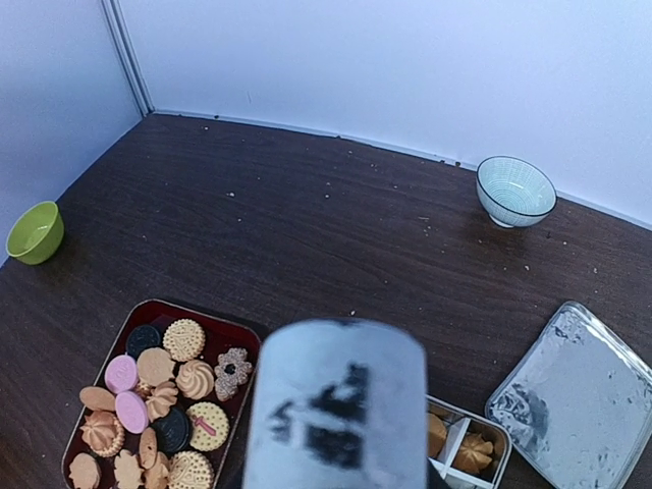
the surface at (403,276) compared to the surface at (137,56), nearer: surface at (403,276)
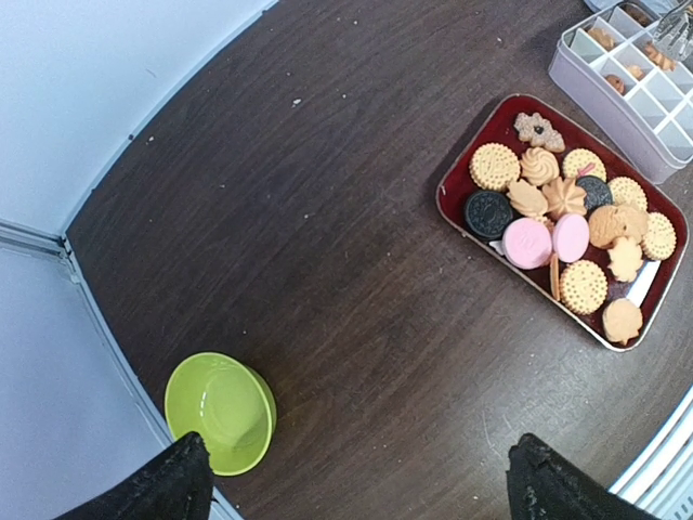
the surface at (263,278) compared to the surface at (165,129), nearer: surface at (263,278)
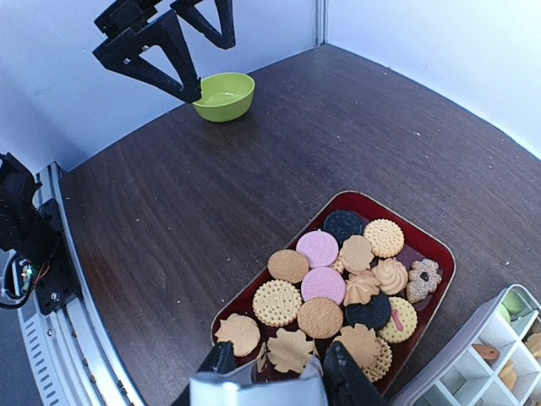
the surface at (402,263) compared to the surface at (153,182), nearer: surface at (402,263)
